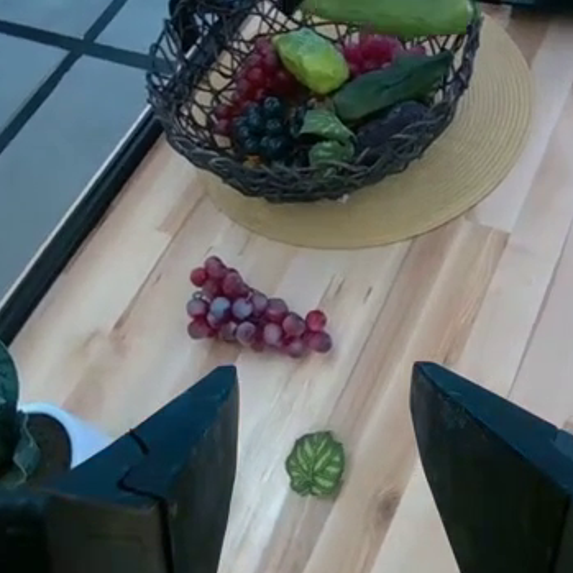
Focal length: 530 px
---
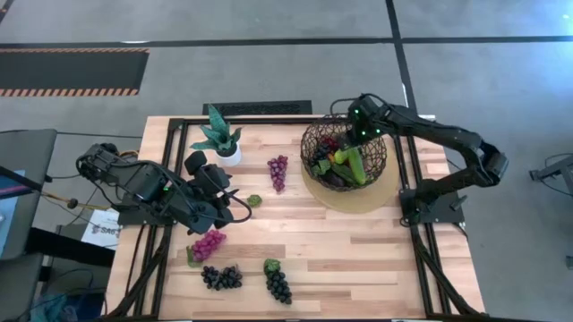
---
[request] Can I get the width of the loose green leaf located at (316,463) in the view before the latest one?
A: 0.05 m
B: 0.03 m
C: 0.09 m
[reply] A
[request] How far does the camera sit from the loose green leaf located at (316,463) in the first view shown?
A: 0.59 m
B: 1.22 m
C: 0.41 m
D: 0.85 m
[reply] C
